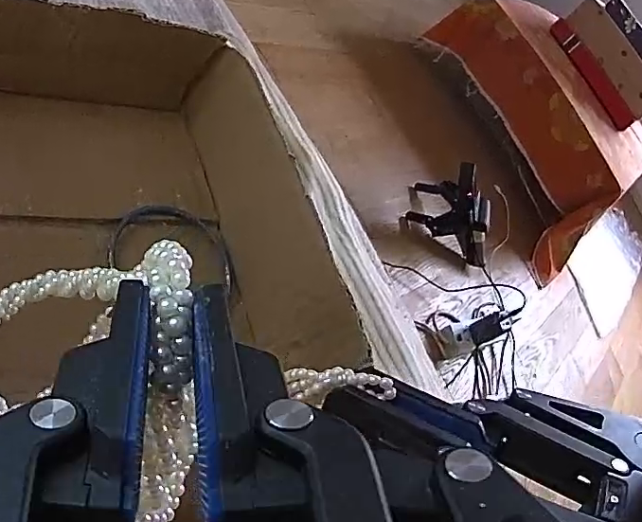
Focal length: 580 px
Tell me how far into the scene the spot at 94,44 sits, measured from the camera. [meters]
0.27 meters.
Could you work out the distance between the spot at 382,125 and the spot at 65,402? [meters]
1.23 meters.
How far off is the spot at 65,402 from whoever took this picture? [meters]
0.08 meters.
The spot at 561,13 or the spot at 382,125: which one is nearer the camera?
The spot at 382,125.
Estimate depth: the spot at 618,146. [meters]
1.55 meters.
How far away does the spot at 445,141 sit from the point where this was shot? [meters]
1.44 meters.
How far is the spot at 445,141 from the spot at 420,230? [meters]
0.39 meters.
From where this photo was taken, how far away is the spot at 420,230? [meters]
1.15 meters.
